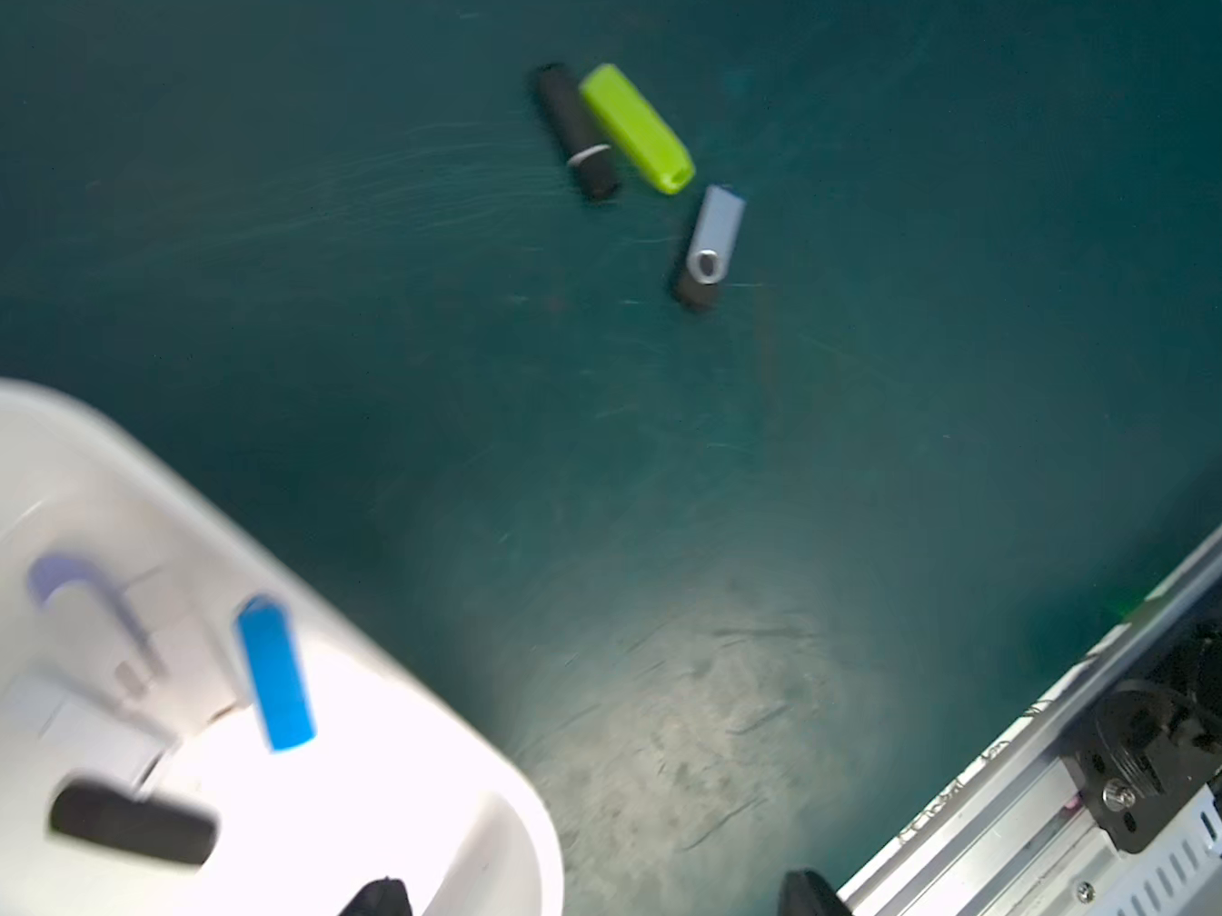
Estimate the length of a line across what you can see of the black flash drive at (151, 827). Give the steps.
True size ≈ 5.6 cm
Edge pixels: (53, 802), (215, 843)
Size in pixels = sqrt((215 - 53)^2 + (843 - 802)^2) = 167 px
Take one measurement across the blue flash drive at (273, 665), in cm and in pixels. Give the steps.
True size ≈ 5.5 cm
Edge pixels: (254, 597), (296, 747)
Size in pixels = sqrt((296 - 254)^2 + (747 - 597)^2) = 156 px
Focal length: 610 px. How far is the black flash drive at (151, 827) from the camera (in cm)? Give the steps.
Depth = focal length * true size / size in pixels = 610 * 5.6 / 167 = 20.5 cm
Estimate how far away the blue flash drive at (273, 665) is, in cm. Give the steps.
Depth = focal length * true size / size in pixels = 610 * 5.5 / 156 = 21.5 cm
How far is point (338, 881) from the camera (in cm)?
23.6
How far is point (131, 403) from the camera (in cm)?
22.9
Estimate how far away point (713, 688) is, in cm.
27.8
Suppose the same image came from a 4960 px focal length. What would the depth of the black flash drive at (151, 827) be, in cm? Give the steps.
Depth = focal length * true size / size in pixels = 4960 * 5.6 / 167 = 166.3 cm
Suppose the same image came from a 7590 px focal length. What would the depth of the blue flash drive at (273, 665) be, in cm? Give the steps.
Depth = focal length * true size / size in pixels = 7590 * 5.5 / 156 = 267.6 cm
